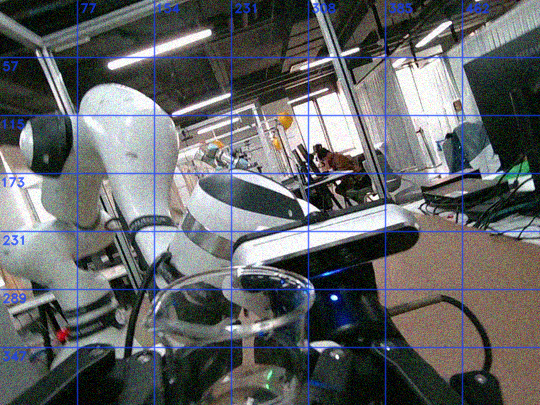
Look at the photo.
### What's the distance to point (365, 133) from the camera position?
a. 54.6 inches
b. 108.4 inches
a.

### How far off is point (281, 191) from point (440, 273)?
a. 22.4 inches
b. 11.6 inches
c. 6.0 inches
a.

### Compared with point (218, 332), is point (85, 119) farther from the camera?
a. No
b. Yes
b.

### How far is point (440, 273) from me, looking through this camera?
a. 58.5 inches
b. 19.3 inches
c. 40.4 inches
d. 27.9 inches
d.

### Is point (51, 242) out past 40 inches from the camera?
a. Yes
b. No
b.

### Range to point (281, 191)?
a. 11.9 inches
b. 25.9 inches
a.

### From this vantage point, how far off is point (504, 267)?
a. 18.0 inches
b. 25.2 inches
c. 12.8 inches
b.

